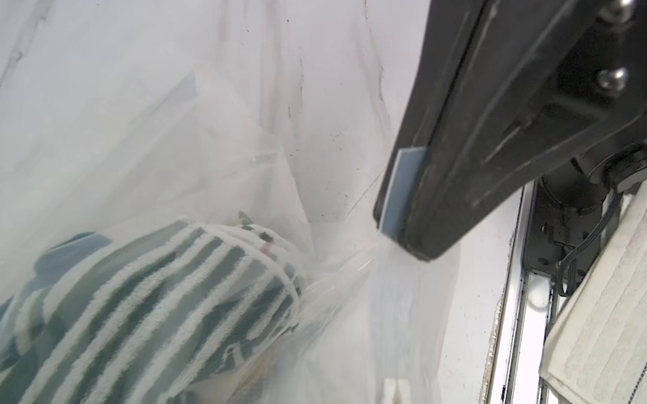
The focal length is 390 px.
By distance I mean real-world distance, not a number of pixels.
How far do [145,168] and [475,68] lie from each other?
0.416m

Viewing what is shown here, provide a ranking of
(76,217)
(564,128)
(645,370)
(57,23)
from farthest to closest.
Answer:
(57,23) → (76,217) → (645,370) → (564,128)

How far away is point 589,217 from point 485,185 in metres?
0.353

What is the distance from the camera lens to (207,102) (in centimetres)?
46.5

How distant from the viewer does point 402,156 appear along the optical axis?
0.087 meters

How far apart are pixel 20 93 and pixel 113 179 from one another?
16.2 centimetres

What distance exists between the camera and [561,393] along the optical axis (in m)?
0.310

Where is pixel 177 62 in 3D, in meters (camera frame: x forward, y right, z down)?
(0.493, -0.165, -0.153)

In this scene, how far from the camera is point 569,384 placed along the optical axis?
31.0 centimetres

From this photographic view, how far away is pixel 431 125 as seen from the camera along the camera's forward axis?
0.279 feet

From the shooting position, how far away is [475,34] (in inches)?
3.12

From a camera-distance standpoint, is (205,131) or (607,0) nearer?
(607,0)

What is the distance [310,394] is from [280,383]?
0.089 ft

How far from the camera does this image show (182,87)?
0.477 meters

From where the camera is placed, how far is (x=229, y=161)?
432mm

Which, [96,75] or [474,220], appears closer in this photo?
[474,220]

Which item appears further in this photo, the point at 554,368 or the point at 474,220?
the point at 554,368

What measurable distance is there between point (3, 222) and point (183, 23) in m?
0.277

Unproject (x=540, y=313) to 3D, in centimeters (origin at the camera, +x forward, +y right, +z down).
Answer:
(34.0, 20.3, 9.7)

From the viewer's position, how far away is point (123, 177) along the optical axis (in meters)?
0.436

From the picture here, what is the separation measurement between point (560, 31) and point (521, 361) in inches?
13.02

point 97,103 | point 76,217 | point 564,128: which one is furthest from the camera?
point 97,103

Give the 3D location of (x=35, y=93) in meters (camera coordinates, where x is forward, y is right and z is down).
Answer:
(0.490, -0.312, -0.112)
